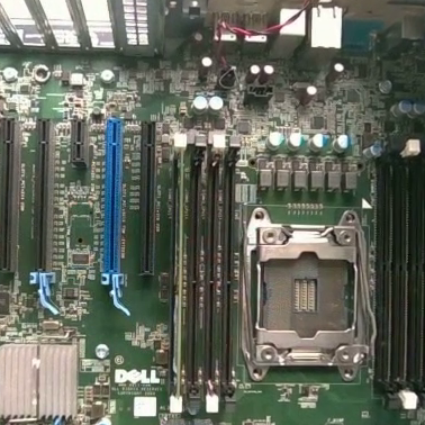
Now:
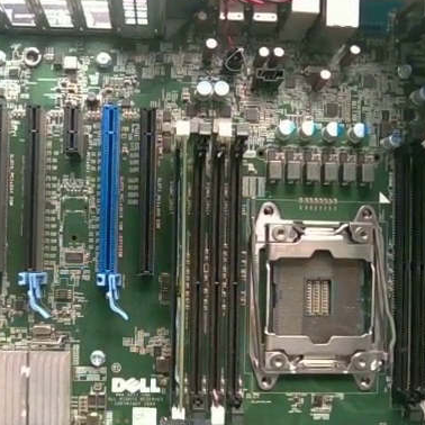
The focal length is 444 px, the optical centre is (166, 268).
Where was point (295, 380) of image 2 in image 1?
[283, 372]
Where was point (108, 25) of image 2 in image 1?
[111, 44]
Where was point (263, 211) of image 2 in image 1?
[254, 216]
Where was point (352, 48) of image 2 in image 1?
[336, 66]
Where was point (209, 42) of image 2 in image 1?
[205, 60]
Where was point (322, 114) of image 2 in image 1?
[309, 126]
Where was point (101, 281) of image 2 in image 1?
[105, 280]
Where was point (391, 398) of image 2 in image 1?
[373, 388]
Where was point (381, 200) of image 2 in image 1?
[364, 206]
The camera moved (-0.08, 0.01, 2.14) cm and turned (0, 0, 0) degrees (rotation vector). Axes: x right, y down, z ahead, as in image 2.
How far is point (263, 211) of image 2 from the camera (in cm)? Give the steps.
Same point in image 1: (254, 216)
Lens distortion: small
With the camera's turn undone = (254, 216) rotated by (0, 0, 0) degrees = (254, 216)
Shift in x = 254 − 263 = -9 px, too small to triangulate
Depth by eye ≈ 24.9 cm
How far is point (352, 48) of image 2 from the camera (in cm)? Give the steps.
Same point in image 1: (336, 66)
Lens distortion: small
With the camera's turn undone = (336, 66) rotated by (0, 0, 0) degrees = (336, 66)
Shift in y = 66 − 48 = 18 px
Pixels from centre = 66 − 268 = -202 px
Depth = (focal length × move down − pixels from centre × move ahead) ÷ shift = (444 × 0.01 − (-202) × 2.14) ÷ 18 = (4.44 − (-432.28)) ÷ 18 = 436.72 ÷ 18 = 24.3 cm
